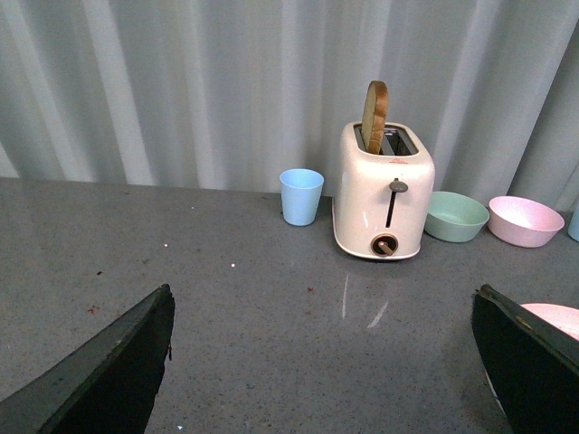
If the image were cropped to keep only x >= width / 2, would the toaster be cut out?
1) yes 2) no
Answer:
2)
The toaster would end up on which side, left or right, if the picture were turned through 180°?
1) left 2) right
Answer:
1)
